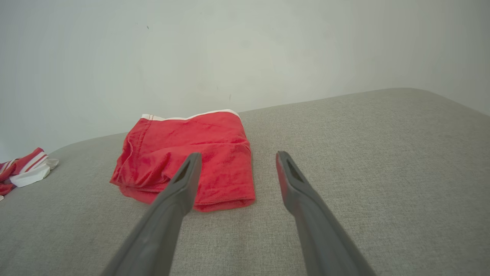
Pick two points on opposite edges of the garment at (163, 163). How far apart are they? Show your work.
Actual size ≈ 16.7 cm
Edge pixels: (116, 166), (251, 158)
Apparent size = sqrt((251 - 116)^2 + (166 - 158)^2) = 135 px
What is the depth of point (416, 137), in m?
0.248
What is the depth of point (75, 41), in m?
0.568
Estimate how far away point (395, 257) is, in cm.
14.5
